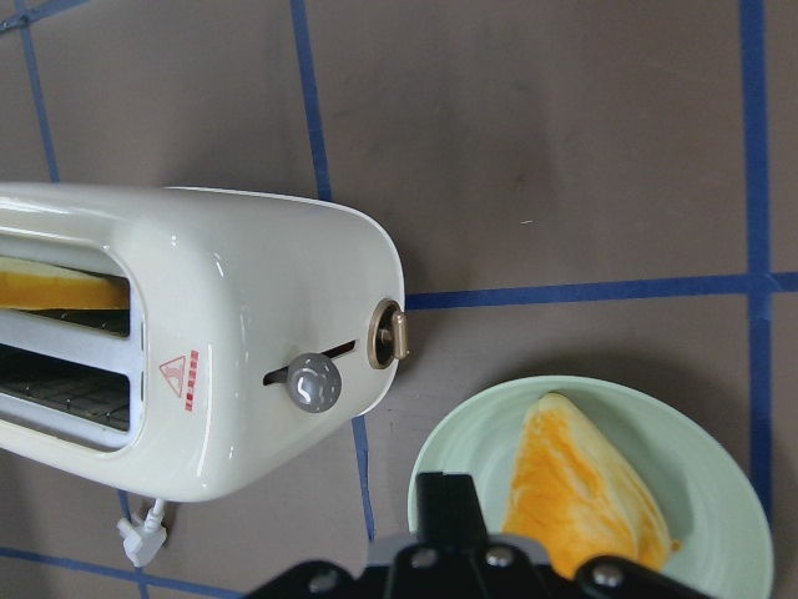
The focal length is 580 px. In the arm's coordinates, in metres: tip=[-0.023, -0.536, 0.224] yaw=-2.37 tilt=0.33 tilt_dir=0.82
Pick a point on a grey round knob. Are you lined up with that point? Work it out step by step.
Grey round knob: at (314, 377)
Spot straight below the gripper: (532, 350)
Error right in the picture ≈ -0.071 m
Error up in the picture ≈ 0.016 m (as if seen from straight overhead; perspective puts the point's pixel below the landing spot)
Picture right, in the arm's axes = (cos(yaw), sin(yaw)) = (cos(-2.37), sin(-2.37)) = (-0.717, -0.697)
Picture up, in the arm's axes = (-sin(yaw), cos(yaw)) = (0.697, -0.717)
Move = error right × picture right + error up × picture up = -0.071 × (-0.717, -0.697) + 0.016 × (0.697, -0.717) = (0.062, 0.038) m
New position = tip + move = (-0.023, -0.536) + (0.062, 0.038) = (0.039, -0.498) m
Distance to move = √(0.062² + 0.038²) = 0.073 m
Lined up (within 0.02 m)? 0.073 ≥ 0.02, so no
